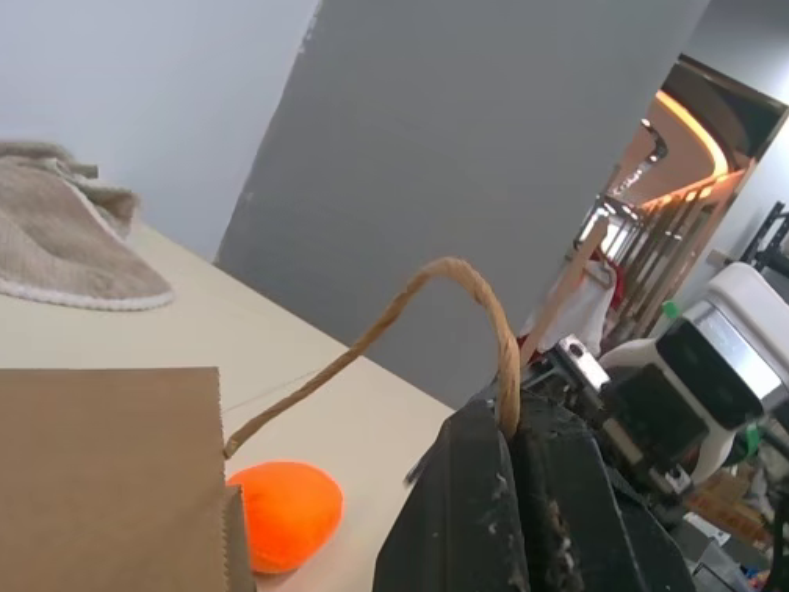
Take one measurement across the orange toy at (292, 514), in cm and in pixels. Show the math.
Physical size ≈ 5.9 cm
Edge pixels: (278, 462), (305, 559)
Apparent size = √((305 - 278)² + (559 - 462)²) = 101 px
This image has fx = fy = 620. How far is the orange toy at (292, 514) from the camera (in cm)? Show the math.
Distance = focal length × physical size / apparent size = 620 × 5.9 / 101 = 36.2 cm
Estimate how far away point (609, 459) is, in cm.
23.0
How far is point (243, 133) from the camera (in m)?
0.890
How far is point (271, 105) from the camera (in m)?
0.909
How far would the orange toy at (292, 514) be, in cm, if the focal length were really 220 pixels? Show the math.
Distance = focal length × physical size / apparent size = 220 × 5.9 / 101 = 12.9 cm
